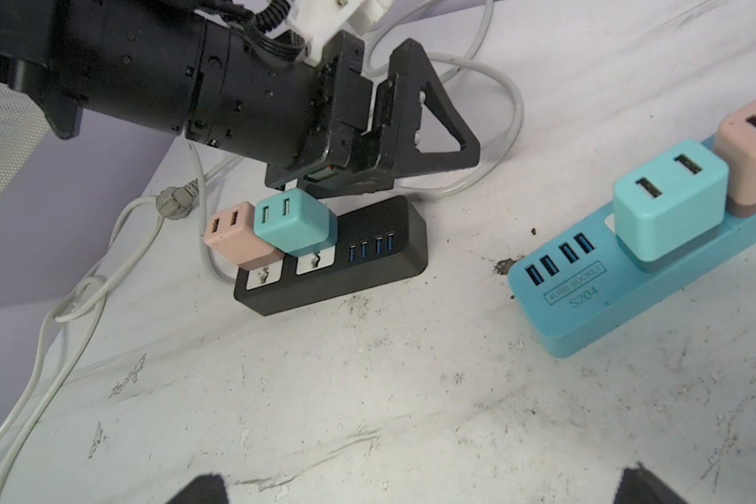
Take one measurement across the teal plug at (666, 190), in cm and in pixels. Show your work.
True size ≈ 4.0 cm
Edge pixels: (649, 161), (694, 239)
Size in pixels = sqrt((694 - 649)^2 + (239 - 161)^2) = 90 px
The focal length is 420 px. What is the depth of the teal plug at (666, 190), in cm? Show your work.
Distance from the camera = focal length * true size / size in pixels = 420 * 4.0 / 90 = 18.7 cm
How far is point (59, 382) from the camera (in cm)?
43.5
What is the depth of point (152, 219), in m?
0.51
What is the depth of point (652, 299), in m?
0.22
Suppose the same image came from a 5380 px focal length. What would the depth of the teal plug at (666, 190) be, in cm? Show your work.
Distance from the camera = focal length * true size / size in pixels = 5380 * 4.0 / 90 = 239.1 cm
